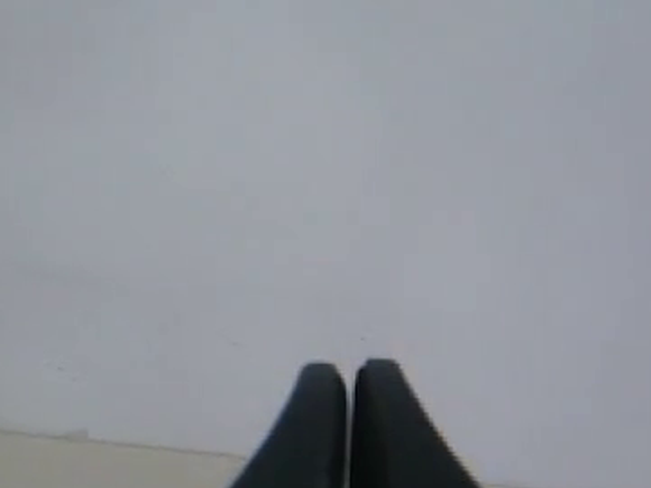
Input: Need depth of the spot at pixel (168, 299) from the camera. Measure in cm. No need to be exact.
Output: approx. 72 cm
Input: What distance is the spot at pixel (509, 107) from the camera at? Measure in cm. No need to be exact.
Output: approx. 63 cm
Input: Estimate the distance between the camera and the spot at pixel (177, 384). Measure in cm. No need to be exact.
Output: approx. 75 cm
Input: depth of the spot at pixel (303, 350)
Measure in cm. No need to be exact.
Output: approx. 73 cm
Input: Depth of the spot at pixel (585, 78) from the viewer? Measure in cm. No need to be exact.
Output: approx. 62 cm
Input: What's the depth of the spot at pixel (334, 195) in this frame? Measure in cm. No need to be exact.
Output: approx. 67 cm
Input: Distance of the spot at pixel (585, 78) relative to the spot at pixel (168, 299)? Measure in cm. No need to be exact.
Output: approx. 36 cm
